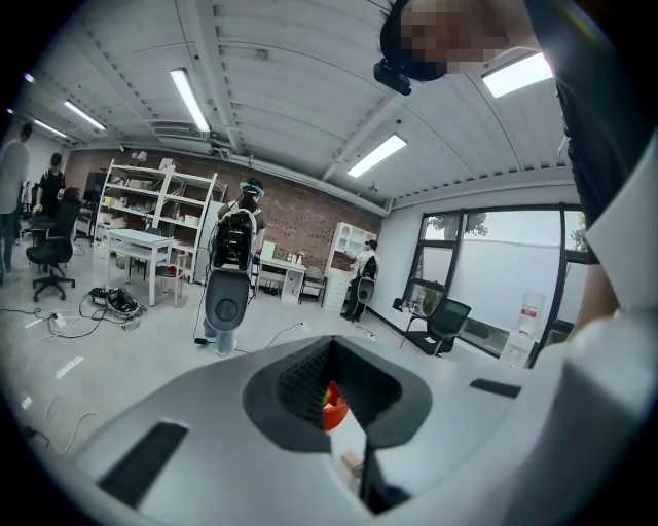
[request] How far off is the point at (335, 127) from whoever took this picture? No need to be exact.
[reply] 170 cm
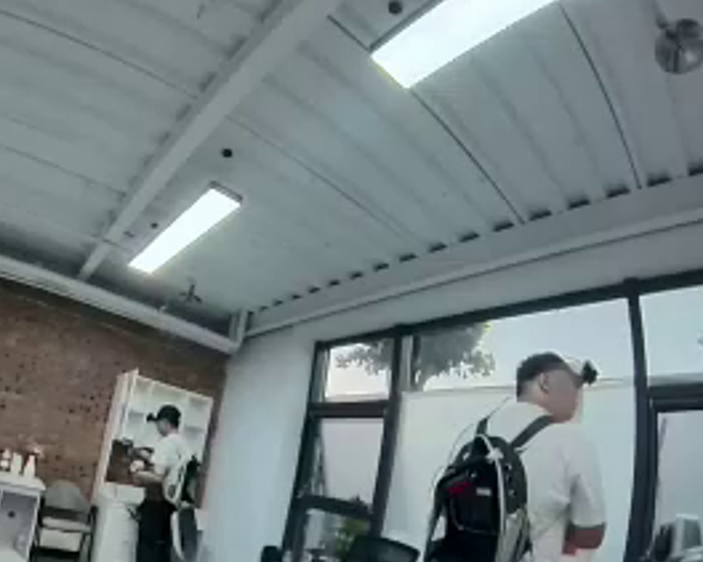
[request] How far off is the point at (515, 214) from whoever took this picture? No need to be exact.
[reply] 261 cm
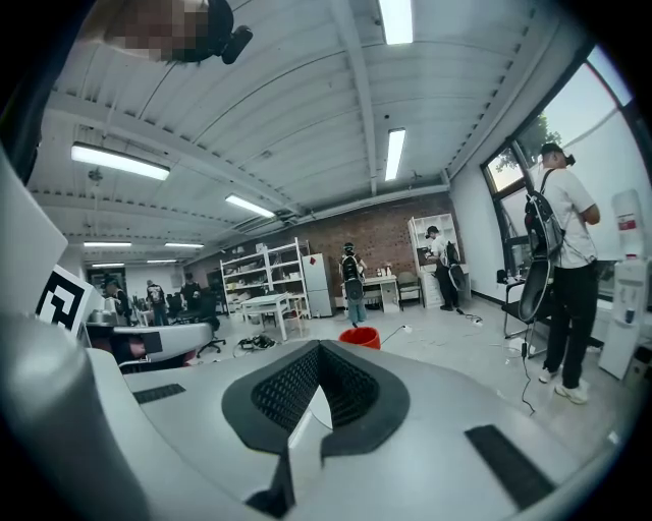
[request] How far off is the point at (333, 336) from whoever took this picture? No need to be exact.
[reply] 232 cm
